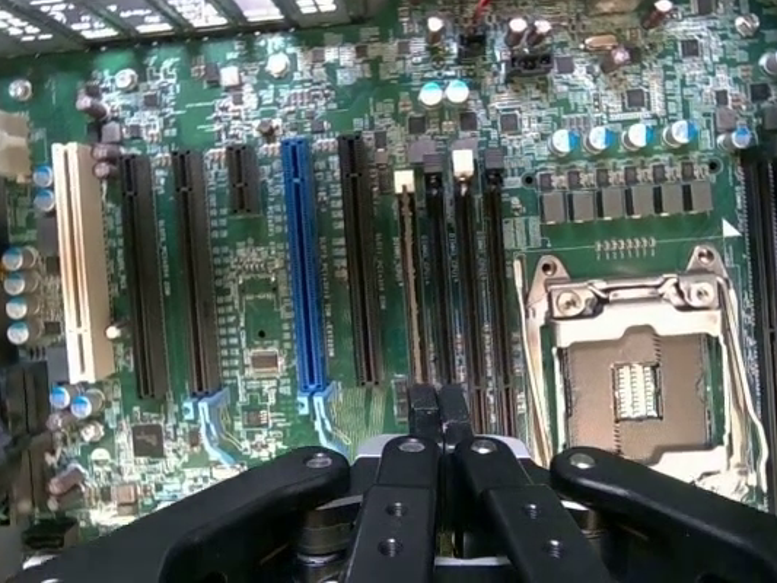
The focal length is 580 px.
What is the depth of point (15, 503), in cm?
19.5
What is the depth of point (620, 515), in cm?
9.5
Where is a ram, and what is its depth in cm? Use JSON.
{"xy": [408, 276], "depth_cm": 20.8}
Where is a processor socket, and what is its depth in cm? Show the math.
Position in the image: (639, 385)
Edge pixels: (552, 382), (746, 370)
Size in the image = √((746 - 552)² + (382 - 370)²) = 194 px
Actual size ≈ 6.8 cm
Distance = focal length × actual size / size in the image = 580 × 6.8 / 194 = 20.3 cm
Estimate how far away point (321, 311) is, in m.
0.21
